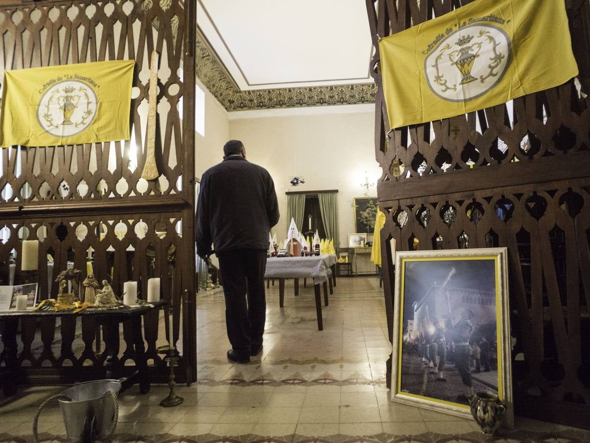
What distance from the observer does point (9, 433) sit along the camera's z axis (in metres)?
1.82

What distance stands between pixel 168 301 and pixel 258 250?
30.0 inches

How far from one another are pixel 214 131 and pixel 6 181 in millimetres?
8325

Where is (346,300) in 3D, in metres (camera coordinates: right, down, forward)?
(0.85, 1.28, 6.03)

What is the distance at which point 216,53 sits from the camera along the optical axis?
904cm

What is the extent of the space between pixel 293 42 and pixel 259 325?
25.1 feet

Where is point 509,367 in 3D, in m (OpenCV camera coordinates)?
(0.98, 0.67, 1.69)

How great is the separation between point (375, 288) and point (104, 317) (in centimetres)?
609

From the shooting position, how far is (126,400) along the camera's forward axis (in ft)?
7.24

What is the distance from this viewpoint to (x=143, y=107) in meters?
6.32

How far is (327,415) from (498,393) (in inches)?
32.1

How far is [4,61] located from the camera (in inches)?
110

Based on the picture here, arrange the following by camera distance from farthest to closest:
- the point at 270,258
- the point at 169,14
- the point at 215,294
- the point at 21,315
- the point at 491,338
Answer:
1. the point at 215,294
2. the point at 270,258
3. the point at 169,14
4. the point at 21,315
5. the point at 491,338

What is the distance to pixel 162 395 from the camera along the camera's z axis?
225 cm

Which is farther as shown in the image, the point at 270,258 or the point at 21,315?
the point at 270,258

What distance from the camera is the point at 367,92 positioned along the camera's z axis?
38.1 feet

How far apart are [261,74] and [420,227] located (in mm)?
9348

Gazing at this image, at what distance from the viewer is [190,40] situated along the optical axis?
8.57ft

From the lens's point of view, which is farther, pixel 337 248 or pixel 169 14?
pixel 337 248

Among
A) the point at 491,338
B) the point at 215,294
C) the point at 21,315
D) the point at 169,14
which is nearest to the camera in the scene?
the point at 491,338

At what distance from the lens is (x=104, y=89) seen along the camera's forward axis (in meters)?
2.67

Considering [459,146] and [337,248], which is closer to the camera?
[459,146]

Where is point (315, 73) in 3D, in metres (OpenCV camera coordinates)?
(0.59, -4.19, 10.44)
